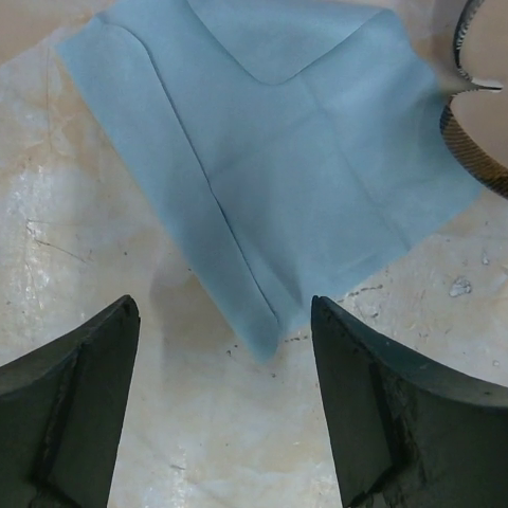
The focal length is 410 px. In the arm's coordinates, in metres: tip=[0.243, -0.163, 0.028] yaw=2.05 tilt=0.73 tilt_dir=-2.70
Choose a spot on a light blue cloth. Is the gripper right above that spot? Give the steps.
Light blue cloth: pixel (272, 124)
Where the gripper would land: (224, 298)
Error right in the picture ≈ 0.018 m
Error up in the picture ≈ 0.066 m
Picture right, in the arm's axes = (cos(yaw), sin(yaw)) = (cos(2.05), sin(2.05)) = (-0.461, 0.887)
Picture up, in the arm's axes = (-sin(yaw), cos(yaw)) = (-0.887, -0.461)
Move = error right × picture right + error up × picture up = 0.018 × (-0.461, 0.887) + 0.066 × (-0.887, -0.461) = (-0.067, -0.014) m
New position = tip + move = (0.243, -0.163) + (-0.067, -0.014) = (0.176, -0.177) m
Distance to move = √((-0.067)² + (-0.014)²) = 0.068 m
Lined up (within 0.02 m)? 0.068 ≥ 0.02, so no
